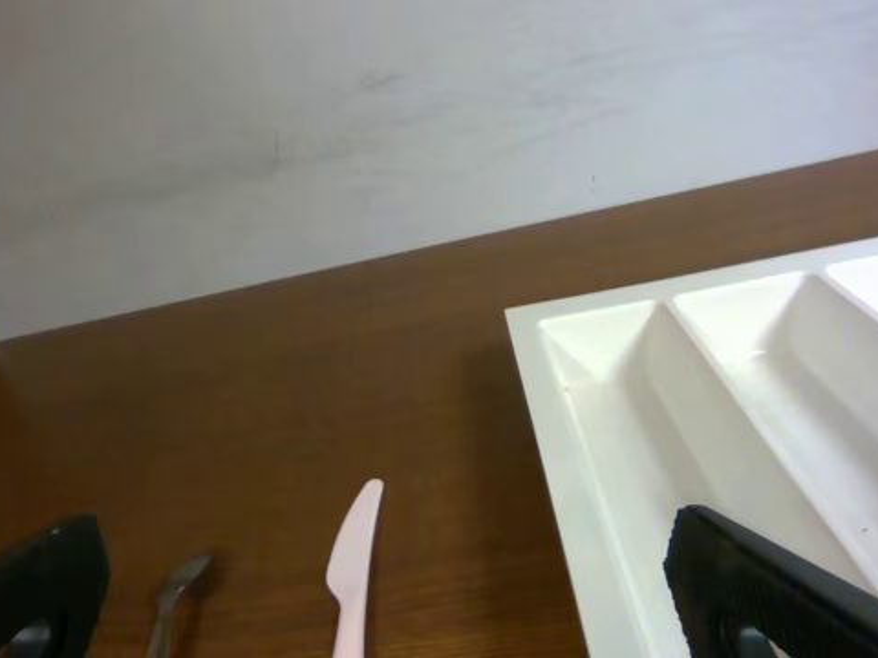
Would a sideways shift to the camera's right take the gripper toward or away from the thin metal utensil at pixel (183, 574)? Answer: away from
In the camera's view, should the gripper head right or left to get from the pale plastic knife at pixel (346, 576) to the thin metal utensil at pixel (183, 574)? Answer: left
